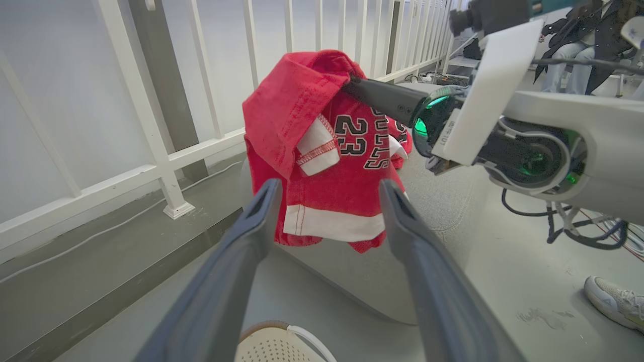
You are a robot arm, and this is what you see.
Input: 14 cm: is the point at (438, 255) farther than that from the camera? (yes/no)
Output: no
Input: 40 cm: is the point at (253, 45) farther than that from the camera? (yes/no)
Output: yes
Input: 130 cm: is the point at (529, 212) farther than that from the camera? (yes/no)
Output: no
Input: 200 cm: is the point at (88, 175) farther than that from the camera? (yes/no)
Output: no
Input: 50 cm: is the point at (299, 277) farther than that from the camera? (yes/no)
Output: yes
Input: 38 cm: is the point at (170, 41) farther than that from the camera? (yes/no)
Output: yes
